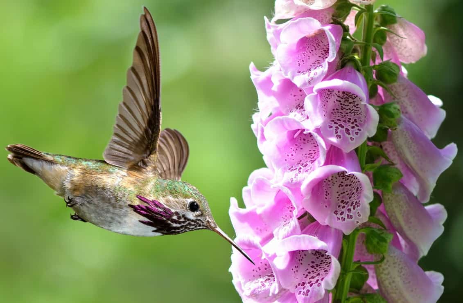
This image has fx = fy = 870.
If you stretched a string from the pink foxglove flower at 338,192 straight to the hummingbird at 130,162, how long would it be (centimeters)?
6.6

What is the distance between the camera and the hummingbird at 130,162 (centimeters)?
27.2

How far would I have to move to get from the surface at 407,131 to the surface at 390,28 in a straight line (centimeters)?
3.5

